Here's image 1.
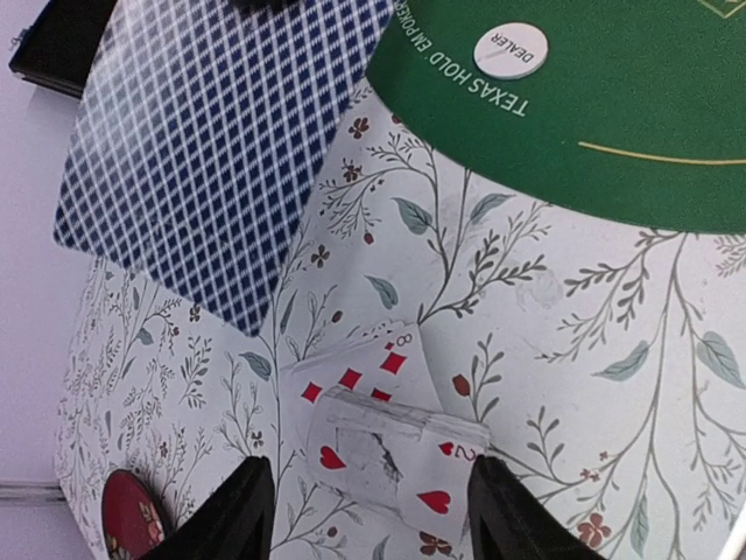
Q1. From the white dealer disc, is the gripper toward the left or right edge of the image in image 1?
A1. Left.

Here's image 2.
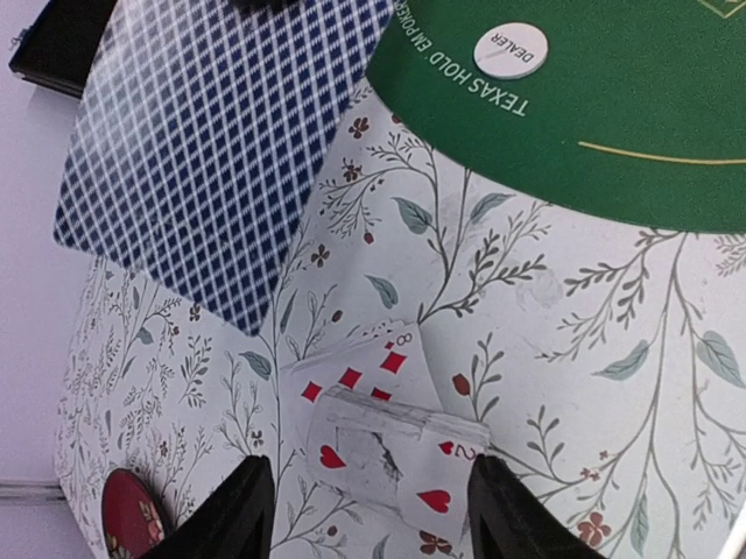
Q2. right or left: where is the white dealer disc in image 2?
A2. Right.

